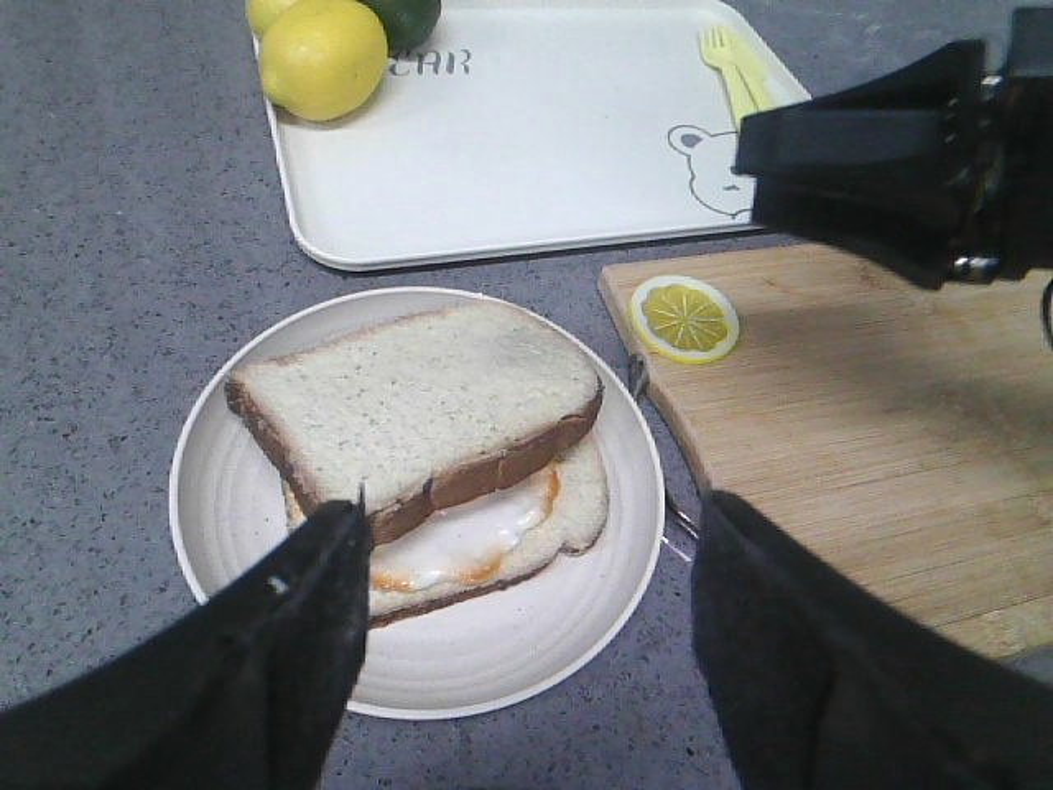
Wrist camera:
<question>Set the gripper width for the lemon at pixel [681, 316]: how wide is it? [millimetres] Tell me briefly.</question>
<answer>Measured across, the lemon at pixel [681, 316] comes to 58 mm.</answer>
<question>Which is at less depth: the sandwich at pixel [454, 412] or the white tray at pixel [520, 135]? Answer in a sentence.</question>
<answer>Of the sandwich at pixel [454, 412] and the white tray at pixel [520, 135], the camera is closer to the sandwich.</answer>
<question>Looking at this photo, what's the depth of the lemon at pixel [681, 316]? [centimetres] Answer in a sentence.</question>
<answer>From where the picture was taken, the lemon at pixel [681, 316] is about 42.1 cm away.</answer>
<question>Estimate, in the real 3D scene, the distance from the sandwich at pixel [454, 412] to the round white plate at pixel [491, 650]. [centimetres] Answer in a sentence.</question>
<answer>From the sandwich at pixel [454, 412] to the round white plate at pixel [491, 650] it is 9.3 cm.</answer>
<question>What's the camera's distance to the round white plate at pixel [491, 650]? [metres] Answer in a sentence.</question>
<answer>The round white plate at pixel [491, 650] is at a depth of 0.311 m.</answer>
